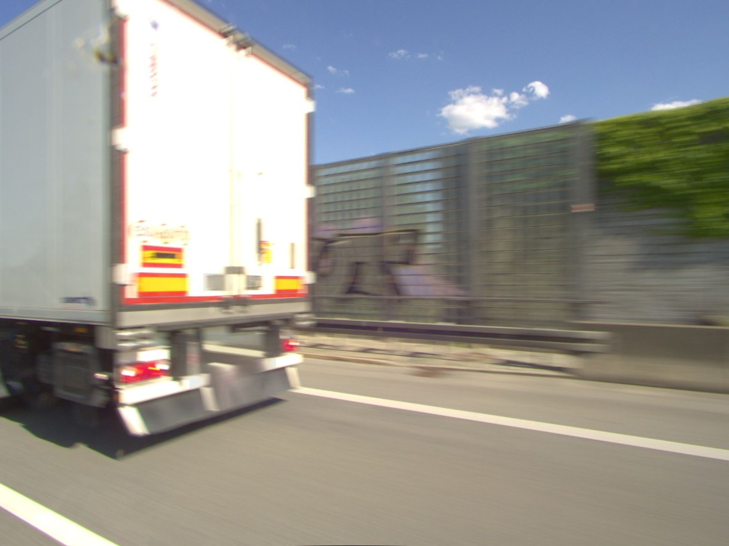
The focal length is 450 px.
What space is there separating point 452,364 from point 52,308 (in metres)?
6.02

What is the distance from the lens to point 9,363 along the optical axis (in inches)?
183

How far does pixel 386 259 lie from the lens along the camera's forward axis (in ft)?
33.7

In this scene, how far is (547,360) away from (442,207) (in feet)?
12.9

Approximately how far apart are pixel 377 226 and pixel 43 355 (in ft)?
23.9

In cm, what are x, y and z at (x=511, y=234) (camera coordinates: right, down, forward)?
(308, -77, 953)

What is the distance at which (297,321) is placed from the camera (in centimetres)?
416

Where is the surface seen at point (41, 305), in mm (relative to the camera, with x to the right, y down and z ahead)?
(-2941, 290, 3969)

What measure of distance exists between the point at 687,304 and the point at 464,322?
13.0ft

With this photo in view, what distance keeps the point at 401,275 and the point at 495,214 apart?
2.39 m

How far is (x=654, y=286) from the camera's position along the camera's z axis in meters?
8.33

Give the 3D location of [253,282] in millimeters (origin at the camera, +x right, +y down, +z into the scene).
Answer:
(-915, 76, 3630)

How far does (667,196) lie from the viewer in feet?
26.9

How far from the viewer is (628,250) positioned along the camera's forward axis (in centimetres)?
855

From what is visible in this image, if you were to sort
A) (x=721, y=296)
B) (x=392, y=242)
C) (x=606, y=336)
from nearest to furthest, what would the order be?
(x=606, y=336)
(x=721, y=296)
(x=392, y=242)

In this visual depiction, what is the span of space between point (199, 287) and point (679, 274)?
836 centimetres

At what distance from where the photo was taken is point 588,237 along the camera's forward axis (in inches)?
326

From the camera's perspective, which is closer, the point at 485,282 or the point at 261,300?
the point at 261,300

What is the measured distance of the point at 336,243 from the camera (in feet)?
36.1

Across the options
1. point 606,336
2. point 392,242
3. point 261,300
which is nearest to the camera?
point 261,300

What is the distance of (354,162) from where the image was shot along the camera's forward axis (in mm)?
5384

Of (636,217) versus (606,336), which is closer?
(606,336)

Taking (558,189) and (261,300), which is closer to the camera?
(261,300)
